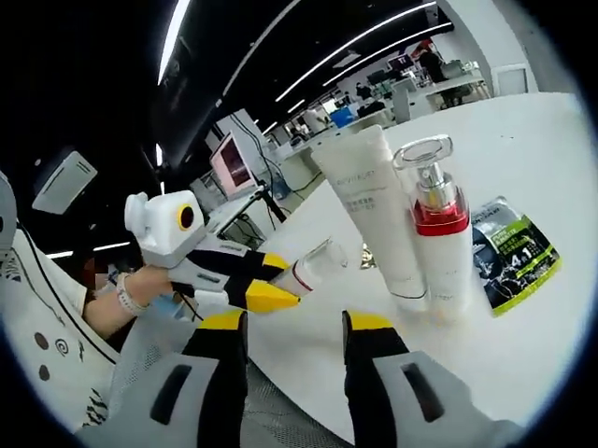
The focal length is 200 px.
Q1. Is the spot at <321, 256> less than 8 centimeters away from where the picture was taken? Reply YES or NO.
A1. NO

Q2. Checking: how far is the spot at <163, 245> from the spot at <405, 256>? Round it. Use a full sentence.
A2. The spot at <405, 256> lies at a distance from the spot at <163, 245> of about 21 centimeters.

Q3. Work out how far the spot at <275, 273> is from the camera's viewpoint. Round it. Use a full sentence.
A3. The distance from the camera to the spot at <275, 273> is 21 centimeters.

